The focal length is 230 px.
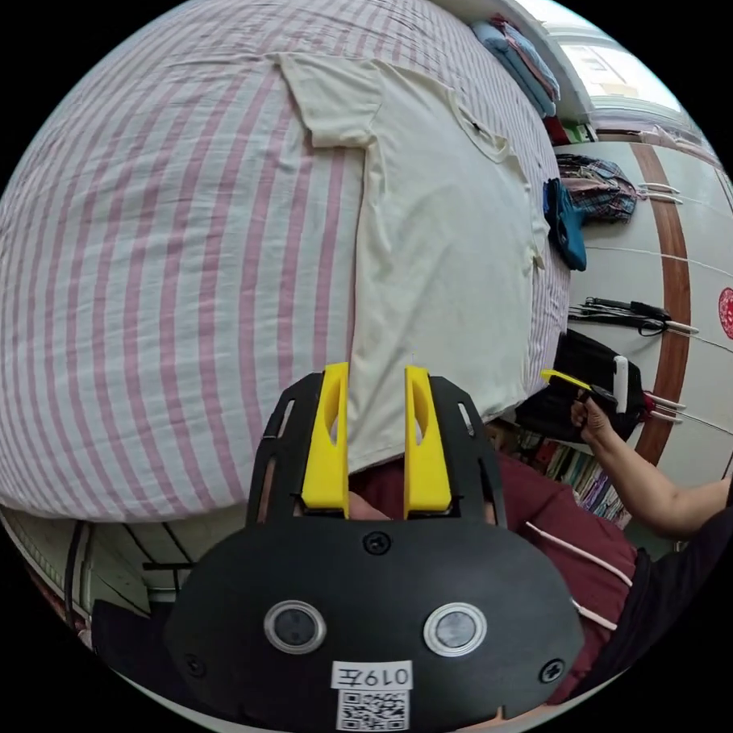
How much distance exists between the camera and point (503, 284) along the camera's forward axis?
41.5cm

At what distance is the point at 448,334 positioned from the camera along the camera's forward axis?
0.335 m

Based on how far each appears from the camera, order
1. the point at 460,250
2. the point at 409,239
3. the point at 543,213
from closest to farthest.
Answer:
the point at 409,239 → the point at 460,250 → the point at 543,213

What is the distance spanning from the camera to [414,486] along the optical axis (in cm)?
6.5

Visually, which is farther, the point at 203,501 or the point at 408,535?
the point at 203,501

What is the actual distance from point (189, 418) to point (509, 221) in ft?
2.200

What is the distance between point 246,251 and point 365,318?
0.142 m

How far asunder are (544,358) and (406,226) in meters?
0.736

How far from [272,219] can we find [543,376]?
0.925m

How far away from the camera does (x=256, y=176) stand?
160 mm

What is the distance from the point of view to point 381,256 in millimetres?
242

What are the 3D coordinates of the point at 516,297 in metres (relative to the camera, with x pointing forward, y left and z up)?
(0.457, -0.357, 0.164)

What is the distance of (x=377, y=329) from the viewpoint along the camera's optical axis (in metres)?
0.258

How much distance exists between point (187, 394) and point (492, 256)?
521mm

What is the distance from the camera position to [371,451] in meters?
0.292

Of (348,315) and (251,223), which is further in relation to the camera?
(348,315)

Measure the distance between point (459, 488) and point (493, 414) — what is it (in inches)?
19.20

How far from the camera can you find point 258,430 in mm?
216

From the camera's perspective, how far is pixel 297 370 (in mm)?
230

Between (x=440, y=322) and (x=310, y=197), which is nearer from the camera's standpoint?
(x=310, y=197)

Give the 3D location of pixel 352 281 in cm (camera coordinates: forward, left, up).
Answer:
(24.1, 1.5, 9.5)

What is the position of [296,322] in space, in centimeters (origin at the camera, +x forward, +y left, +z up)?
(22.0, 7.1, 4.5)

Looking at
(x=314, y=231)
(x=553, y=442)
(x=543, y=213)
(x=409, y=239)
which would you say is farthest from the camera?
(x=553, y=442)
